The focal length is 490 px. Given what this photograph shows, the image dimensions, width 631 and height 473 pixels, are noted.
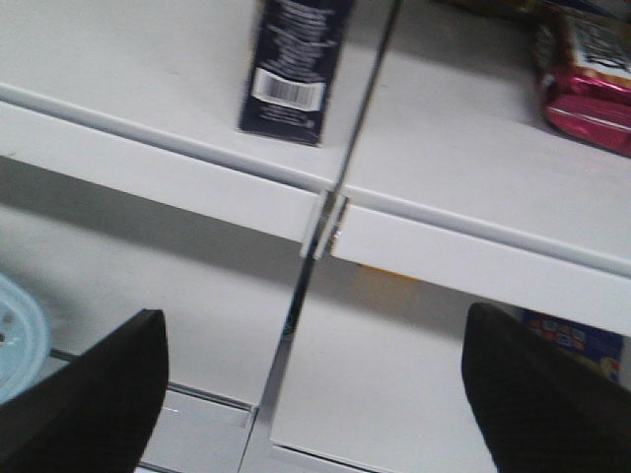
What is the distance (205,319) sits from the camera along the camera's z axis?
50.6 cm

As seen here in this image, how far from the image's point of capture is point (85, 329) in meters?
0.479

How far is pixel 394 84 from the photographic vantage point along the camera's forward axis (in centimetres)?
30.3

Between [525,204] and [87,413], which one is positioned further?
[525,204]

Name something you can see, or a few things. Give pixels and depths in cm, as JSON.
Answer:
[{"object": "basket", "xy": [20, 336], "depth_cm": 36.5}, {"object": "red packet", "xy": [587, 80], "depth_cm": 25.7}, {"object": "shelf", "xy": [129, 80], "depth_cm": 25.9}, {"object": "box", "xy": [291, 64], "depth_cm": 21.3}]

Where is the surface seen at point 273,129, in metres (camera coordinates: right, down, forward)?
(-0.021, -0.046, 0.243)

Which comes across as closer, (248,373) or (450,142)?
(450,142)

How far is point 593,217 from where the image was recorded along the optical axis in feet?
0.789

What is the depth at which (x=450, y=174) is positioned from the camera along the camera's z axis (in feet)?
0.809

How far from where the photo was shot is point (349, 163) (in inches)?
9.53

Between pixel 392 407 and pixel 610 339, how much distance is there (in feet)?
0.847

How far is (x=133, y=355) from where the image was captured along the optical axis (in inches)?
3.89

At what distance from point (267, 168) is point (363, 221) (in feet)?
0.175

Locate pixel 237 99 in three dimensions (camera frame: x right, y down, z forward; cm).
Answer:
(-4.2, -6.7, 26.6)

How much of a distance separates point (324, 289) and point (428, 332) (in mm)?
123

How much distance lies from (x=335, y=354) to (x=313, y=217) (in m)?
0.302

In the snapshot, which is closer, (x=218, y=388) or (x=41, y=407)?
(x=41, y=407)

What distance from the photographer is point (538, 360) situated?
9.1 centimetres
